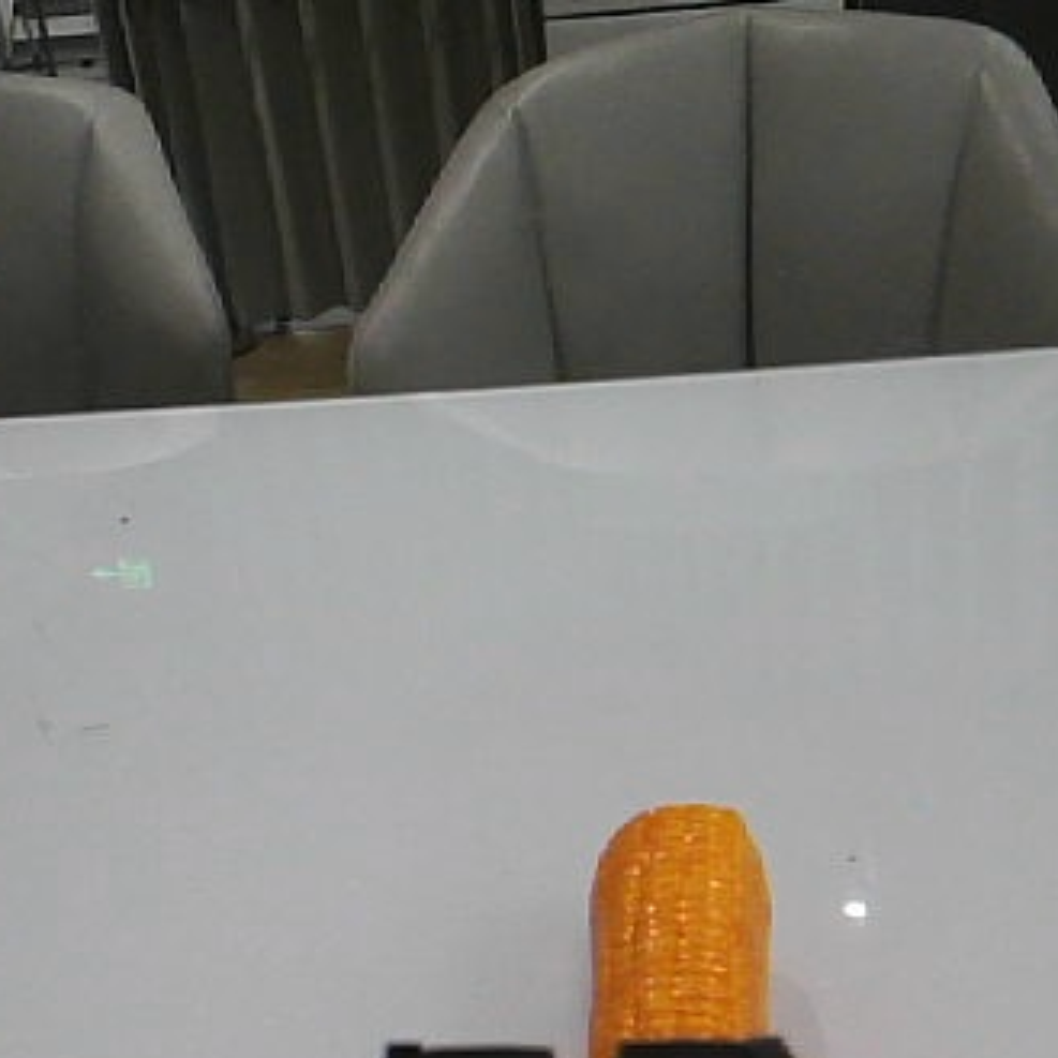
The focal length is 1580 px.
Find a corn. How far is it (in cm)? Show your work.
Position in the image: (683, 902)
Edges: (592, 958), (766, 962)
Apparent size = √((766 - 592)² + (962 - 958)²) = 174 px
Actual size ≈ 3.9 cm
Distance = focal length · actual size / apparent size = 1580 · 3.9 / 174 = 35.4 cm
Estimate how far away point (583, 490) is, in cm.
73.6
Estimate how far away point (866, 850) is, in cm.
45.3
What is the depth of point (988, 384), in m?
0.822
